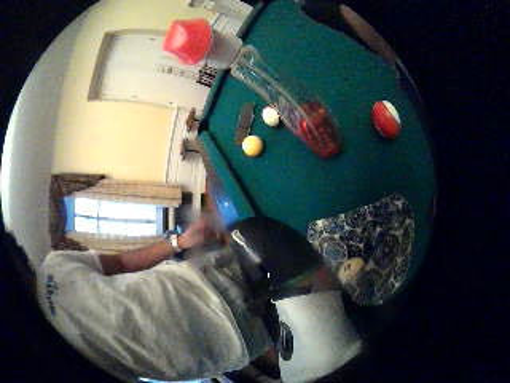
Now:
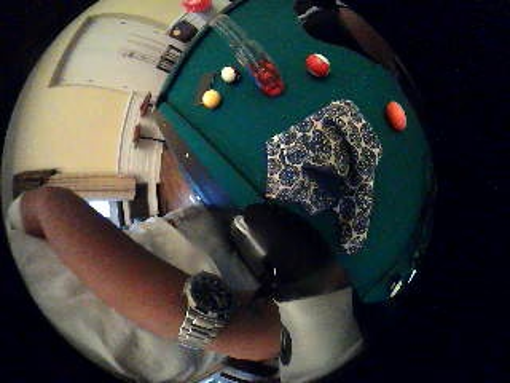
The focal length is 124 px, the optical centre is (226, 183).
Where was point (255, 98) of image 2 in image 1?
[303, 154]
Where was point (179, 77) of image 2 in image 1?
[217, 102]
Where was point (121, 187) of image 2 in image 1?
[168, 196]
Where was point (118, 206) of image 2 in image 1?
[164, 212]
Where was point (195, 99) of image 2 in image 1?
[234, 137]
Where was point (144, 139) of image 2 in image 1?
[190, 152]
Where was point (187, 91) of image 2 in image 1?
[227, 124]
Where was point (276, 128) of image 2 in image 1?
[323, 205]
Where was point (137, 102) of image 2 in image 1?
[182, 117]
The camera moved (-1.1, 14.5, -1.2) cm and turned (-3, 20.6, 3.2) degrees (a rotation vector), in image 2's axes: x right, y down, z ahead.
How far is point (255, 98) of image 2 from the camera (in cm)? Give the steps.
Same point in image 1: (303, 154)
Lens distortion: too large to triangulate
Depth by eye ≈ 28.0 cm
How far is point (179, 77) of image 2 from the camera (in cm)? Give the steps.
Same point in image 1: (217, 102)
Lens distortion: too large to triangulate
Depth by eye ≈ 56.7 cm
